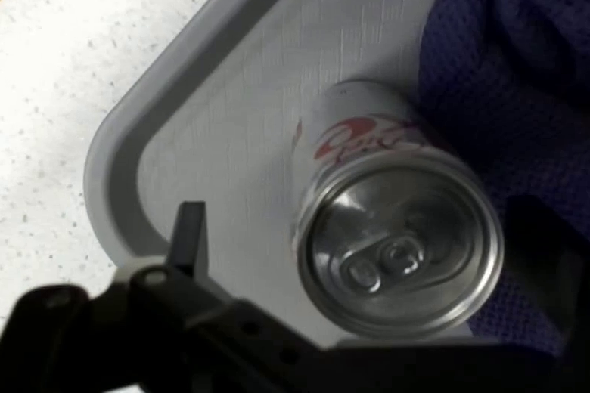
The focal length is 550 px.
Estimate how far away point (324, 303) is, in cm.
15.4
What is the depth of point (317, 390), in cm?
7.6
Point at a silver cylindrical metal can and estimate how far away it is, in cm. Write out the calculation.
Pixel: (395, 235)
Endpoints: (305, 289), (451, 154)
Size in the image = √((451 − 305)² + (289 − 154)²) = 199 px
Actual size ≈ 5.3 cm
Distance from the camera = focal length × actual size ÷ size in the image = 550 × 5.3 ÷ 199 = 14.6 cm
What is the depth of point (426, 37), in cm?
21.1
